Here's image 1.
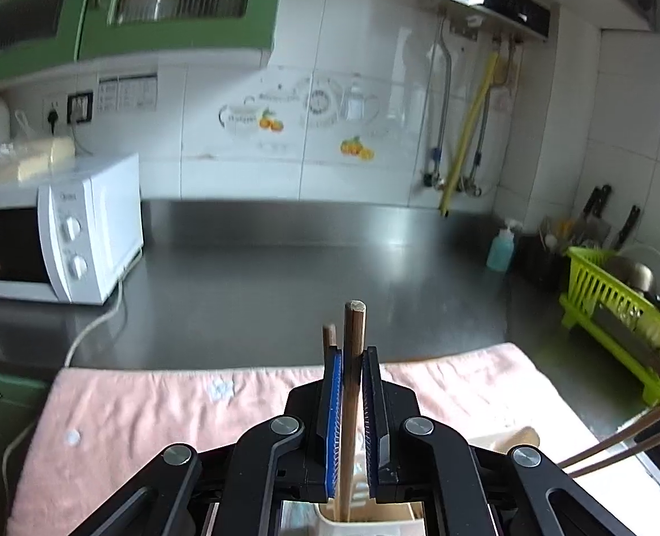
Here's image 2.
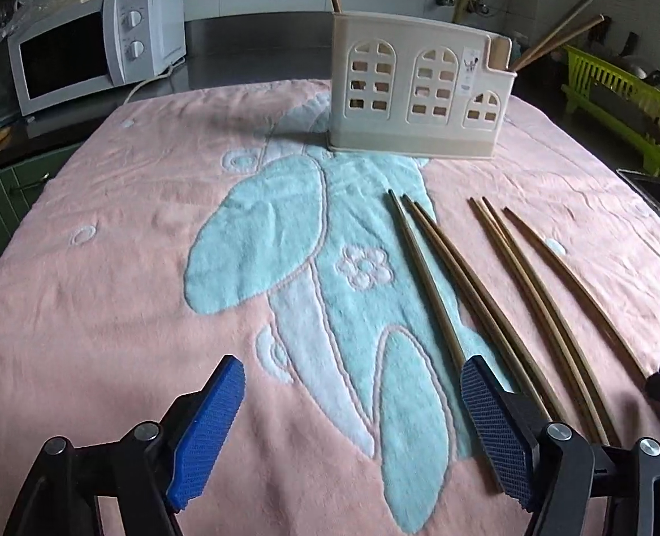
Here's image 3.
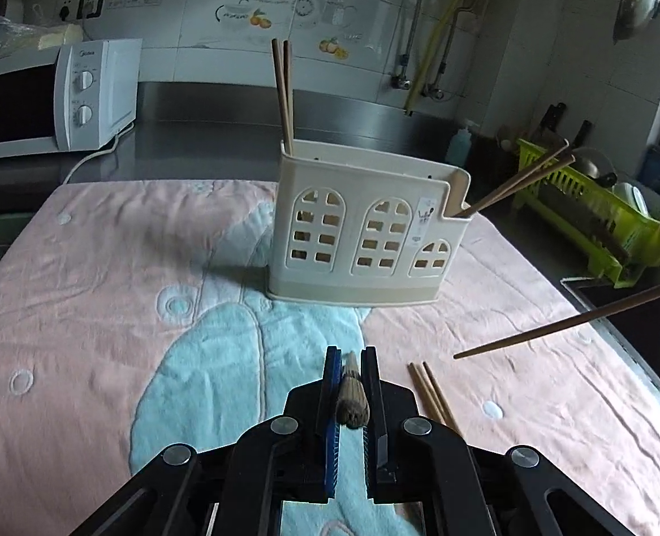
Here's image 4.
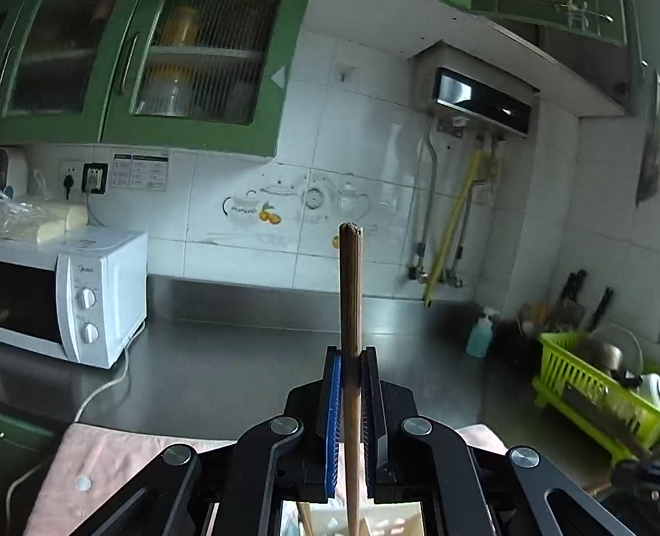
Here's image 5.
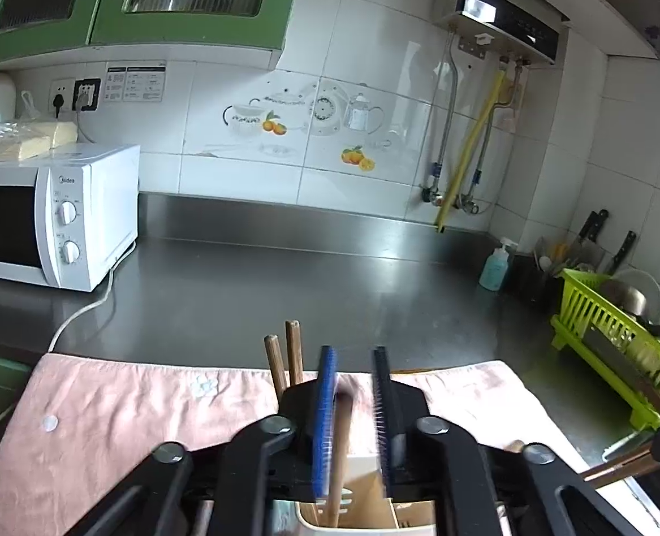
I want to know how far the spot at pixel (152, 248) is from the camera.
The spot at pixel (152, 248) sits 0.808 m from the camera.
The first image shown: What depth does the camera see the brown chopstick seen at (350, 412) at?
Along the camera's viewing axis, the brown chopstick seen at (350, 412) is 0.121 m out.
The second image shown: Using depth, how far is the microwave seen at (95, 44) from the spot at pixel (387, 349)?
The distance from the microwave seen at (95, 44) to the spot at pixel (387, 349) is 0.860 m.
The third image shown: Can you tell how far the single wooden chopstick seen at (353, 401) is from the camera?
The camera depth at the single wooden chopstick seen at (353, 401) is 0.085 m.
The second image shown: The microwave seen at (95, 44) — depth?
The distance between the lens and the microwave seen at (95, 44) is 0.531 m.
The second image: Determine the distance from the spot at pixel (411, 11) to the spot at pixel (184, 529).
The vector from the spot at pixel (411, 11) to the spot at pixel (184, 529) has a length of 1.278 m.
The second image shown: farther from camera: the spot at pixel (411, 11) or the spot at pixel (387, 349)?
Of the spot at pixel (411, 11) and the spot at pixel (387, 349), the one sitting further away is the spot at pixel (411, 11).
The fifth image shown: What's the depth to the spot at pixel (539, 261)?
From where the picture was taken, the spot at pixel (539, 261) is about 0.928 m away.
